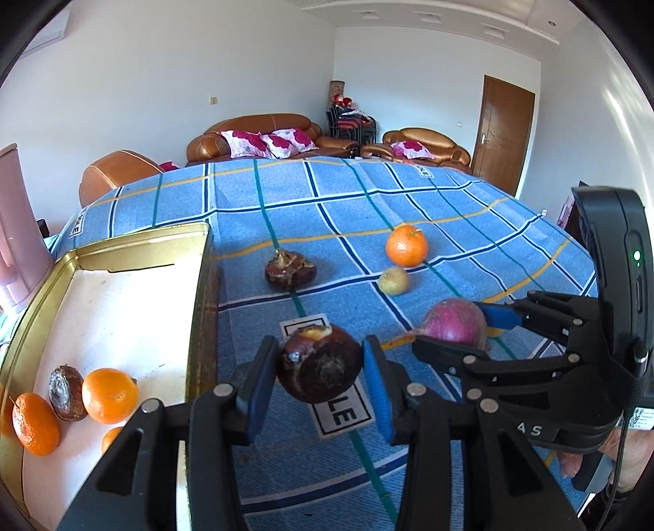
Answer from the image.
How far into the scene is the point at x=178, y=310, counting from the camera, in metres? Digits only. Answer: 0.188
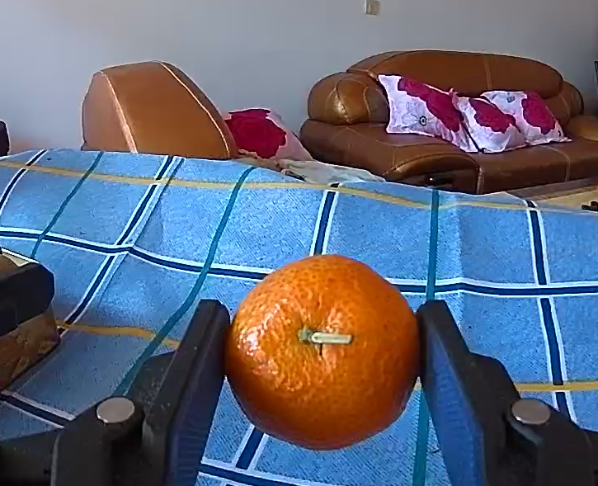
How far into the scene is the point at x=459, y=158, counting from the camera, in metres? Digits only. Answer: 2.186
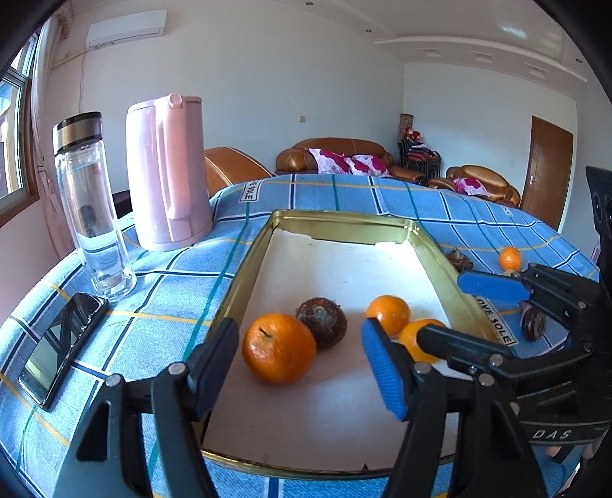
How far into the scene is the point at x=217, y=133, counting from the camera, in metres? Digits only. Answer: 2.071
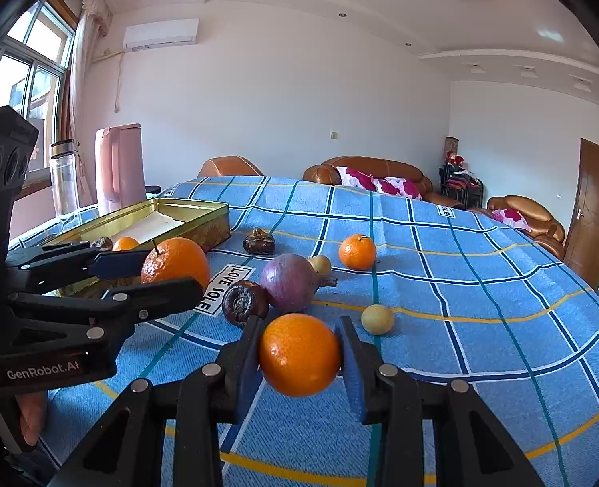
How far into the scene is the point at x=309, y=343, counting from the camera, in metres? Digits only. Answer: 0.092
